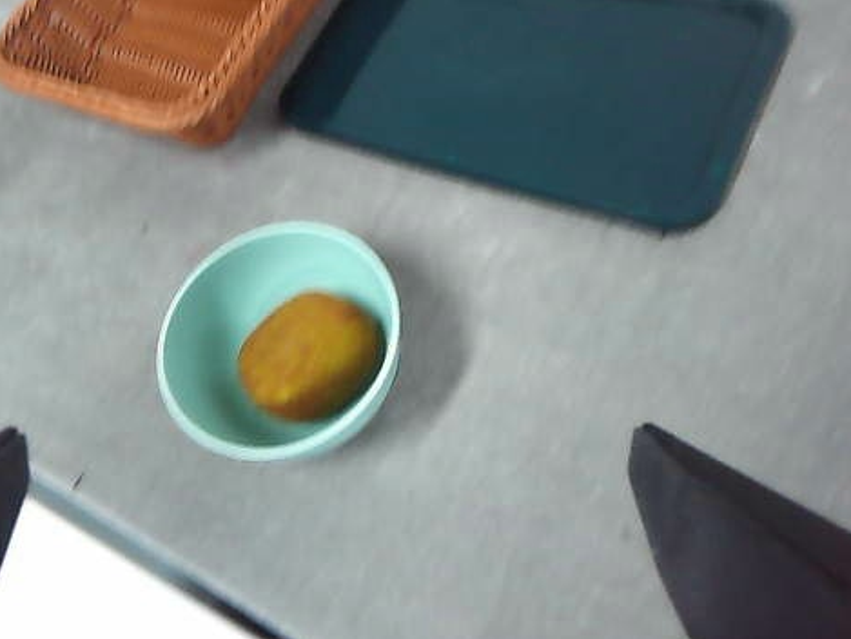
gripper to the bowl located at (209, 314): go left or go right? Tell me briefly.
Left, that's it.

Lateral offset, tool tip to the golden fruit located at (311, 353), in centimeters? Reply in plain English.
Roughly 0.9 cm to the left for the golden fruit located at (311, 353).

How far ahead along the tool axis is the bowl located at (209, 314) from the TCP, in centimeters? Tell me briefly.
That'd be 29.4 cm.

